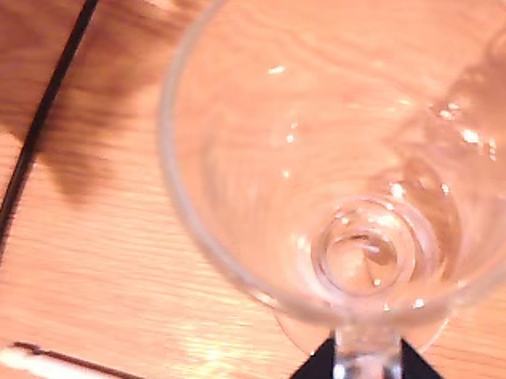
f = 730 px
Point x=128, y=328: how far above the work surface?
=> 0.0 centimetres
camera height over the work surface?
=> 27.5 centimetres
